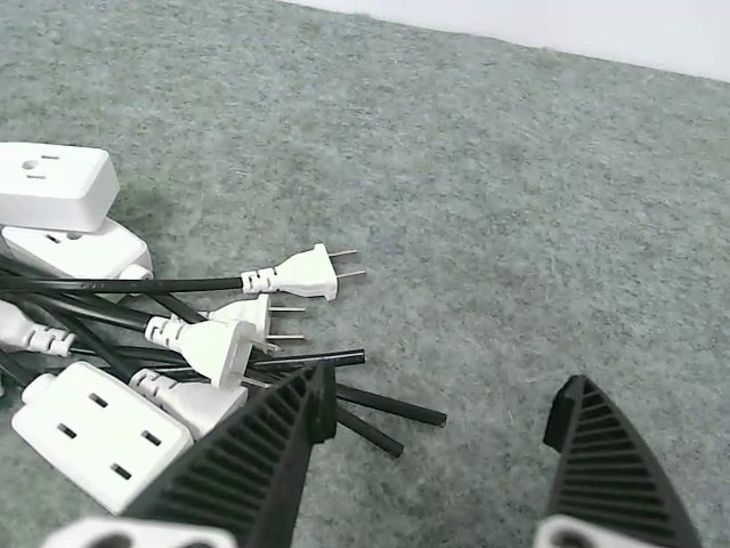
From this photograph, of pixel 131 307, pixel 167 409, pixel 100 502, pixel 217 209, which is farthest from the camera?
pixel 217 209

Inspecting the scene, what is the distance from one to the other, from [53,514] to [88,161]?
0.125 m

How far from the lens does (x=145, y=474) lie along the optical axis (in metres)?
0.153

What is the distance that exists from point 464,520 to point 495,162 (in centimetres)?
17.8

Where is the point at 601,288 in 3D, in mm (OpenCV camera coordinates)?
(103, 6, 235)

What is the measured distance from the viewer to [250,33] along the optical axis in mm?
311

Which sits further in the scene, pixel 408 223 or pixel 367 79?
pixel 367 79

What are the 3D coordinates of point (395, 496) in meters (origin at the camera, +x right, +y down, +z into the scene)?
(0.007, 0.075, 0.174)

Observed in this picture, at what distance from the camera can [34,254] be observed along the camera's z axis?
0.648ft

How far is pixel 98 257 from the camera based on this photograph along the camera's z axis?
0.200 m

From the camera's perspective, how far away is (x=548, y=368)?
0.208m

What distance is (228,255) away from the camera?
0.220 m

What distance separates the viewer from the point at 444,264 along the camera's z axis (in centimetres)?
23.2

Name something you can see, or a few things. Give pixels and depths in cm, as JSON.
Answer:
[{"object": "socket", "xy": [102, 434], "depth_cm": 15.7}]

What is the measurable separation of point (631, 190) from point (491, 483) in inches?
7.03

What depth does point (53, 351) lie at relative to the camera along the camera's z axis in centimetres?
18.3

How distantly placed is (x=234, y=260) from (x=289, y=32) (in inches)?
6.82

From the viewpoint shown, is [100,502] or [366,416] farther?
[366,416]
